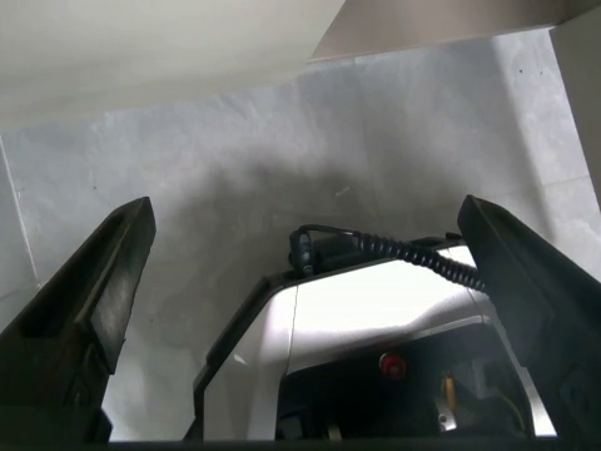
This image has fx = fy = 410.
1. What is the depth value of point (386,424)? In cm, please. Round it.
47
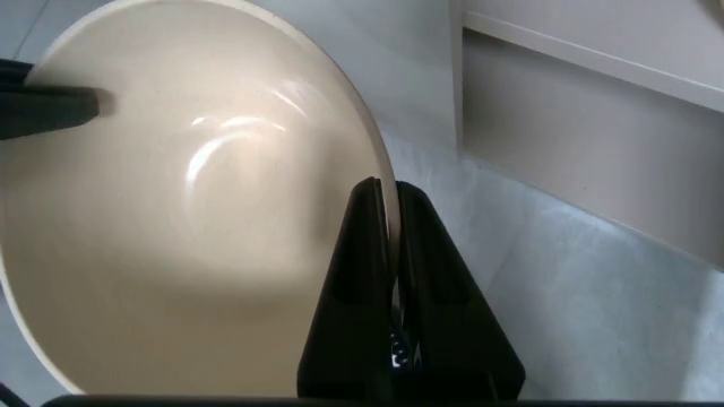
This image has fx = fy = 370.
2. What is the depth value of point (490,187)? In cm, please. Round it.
61
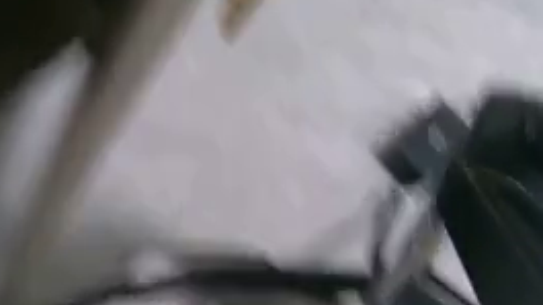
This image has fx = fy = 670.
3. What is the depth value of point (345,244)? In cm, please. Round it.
115
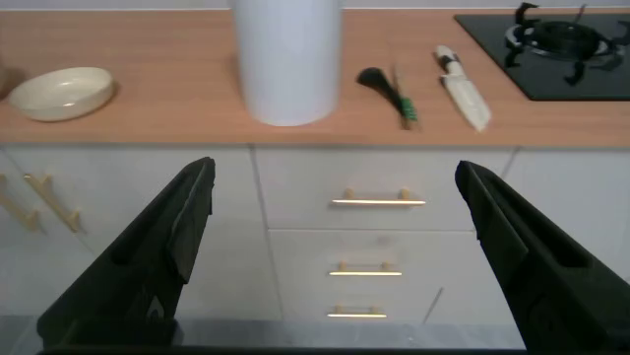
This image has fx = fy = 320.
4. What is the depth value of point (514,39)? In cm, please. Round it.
57
